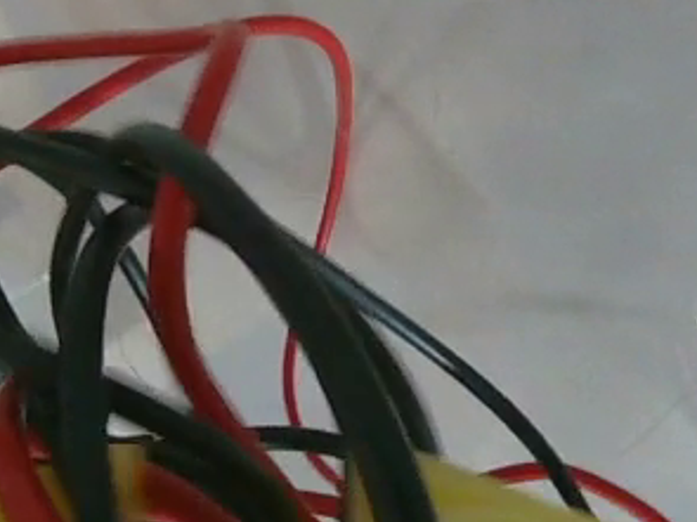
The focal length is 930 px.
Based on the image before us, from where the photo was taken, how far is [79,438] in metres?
0.08

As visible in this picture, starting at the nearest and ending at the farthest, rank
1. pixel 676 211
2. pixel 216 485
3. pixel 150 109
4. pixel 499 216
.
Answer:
pixel 216 485 < pixel 676 211 < pixel 499 216 < pixel 150 109

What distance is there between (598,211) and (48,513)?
123 mm

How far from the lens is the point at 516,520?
79 millimetres

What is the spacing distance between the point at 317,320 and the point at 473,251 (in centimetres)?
13.0

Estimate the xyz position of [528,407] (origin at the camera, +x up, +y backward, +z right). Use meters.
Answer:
(-0.032, -0.215, 0.039)

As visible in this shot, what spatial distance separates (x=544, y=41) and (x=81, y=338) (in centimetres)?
10.6

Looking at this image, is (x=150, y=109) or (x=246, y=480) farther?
(x=150, y=109)

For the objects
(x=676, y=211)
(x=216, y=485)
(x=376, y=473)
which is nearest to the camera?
(x=376, y=473)

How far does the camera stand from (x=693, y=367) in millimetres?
173

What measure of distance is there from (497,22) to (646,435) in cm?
8.5

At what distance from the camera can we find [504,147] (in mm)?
181

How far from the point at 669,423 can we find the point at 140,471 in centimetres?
12.4

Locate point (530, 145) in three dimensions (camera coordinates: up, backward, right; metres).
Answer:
(0.022, -0.176, 0.033)

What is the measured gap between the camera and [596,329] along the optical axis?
187 millimetres

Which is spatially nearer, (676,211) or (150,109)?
(676,211)

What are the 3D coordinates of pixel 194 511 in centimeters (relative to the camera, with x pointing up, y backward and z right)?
(-2.5, -9.3, -1.5)

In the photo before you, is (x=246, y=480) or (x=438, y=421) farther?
(x=438, y=421)

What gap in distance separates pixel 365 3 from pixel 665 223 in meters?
0.07

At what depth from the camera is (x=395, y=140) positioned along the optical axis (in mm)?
204

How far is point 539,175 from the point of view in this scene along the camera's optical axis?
17.8 cm

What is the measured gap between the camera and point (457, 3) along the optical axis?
17.2 cm

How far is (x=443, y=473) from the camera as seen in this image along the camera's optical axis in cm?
8.8
